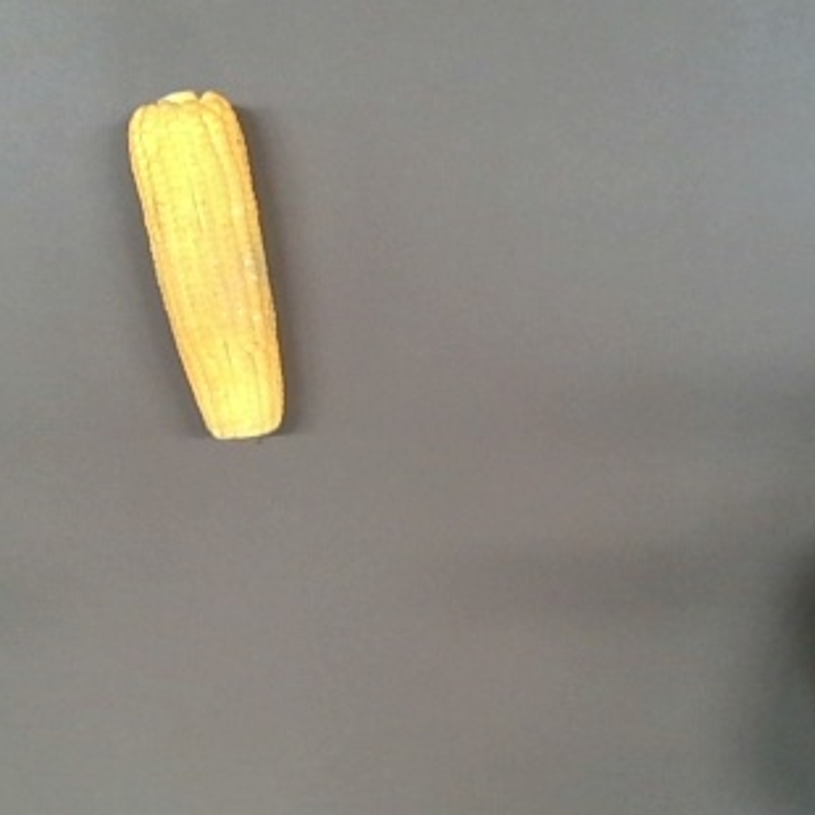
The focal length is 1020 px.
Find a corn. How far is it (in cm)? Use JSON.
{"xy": [190, 169], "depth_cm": 43.2}
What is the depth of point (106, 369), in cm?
50.1
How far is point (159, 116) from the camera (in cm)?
43.0
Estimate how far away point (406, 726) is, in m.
0.56
